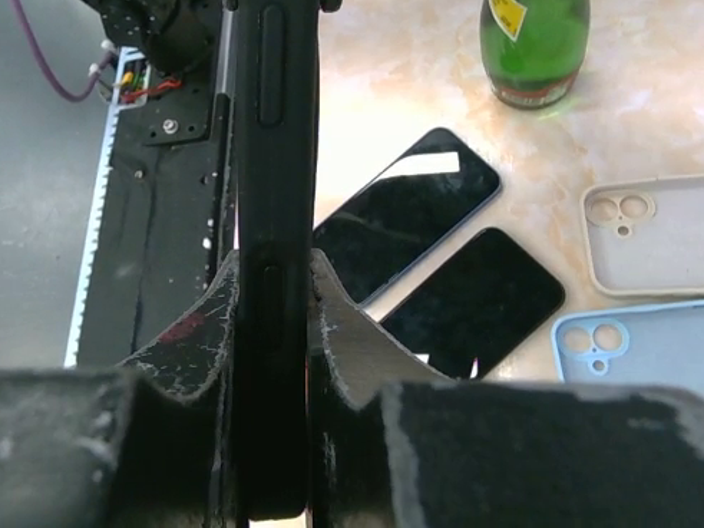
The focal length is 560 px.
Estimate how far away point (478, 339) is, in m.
0.368
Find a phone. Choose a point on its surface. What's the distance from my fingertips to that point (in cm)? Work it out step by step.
Where the fingertips would meet: pixel (282, 264), depth ≈ 14.9 cm
Phone: pixel (429, 191), depth ≈ 41.6 cm
Forward = object depth - fingertip depth = 41.6 - 14.9 = 26.7 cm
Right of the fingertips ≈ 10.2 cm
Down from the fingertips ≈ -1.8 cm
Distance = sqrt(forward^2 + right^2 + down^2) = sqrt(26.7^2 + 10.2^2 + (-1.8)^2) = 28.6 cm
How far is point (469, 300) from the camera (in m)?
0.378
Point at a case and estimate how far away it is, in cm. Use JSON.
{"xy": [664, 237], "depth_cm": 35.7}
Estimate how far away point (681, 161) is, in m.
0.372
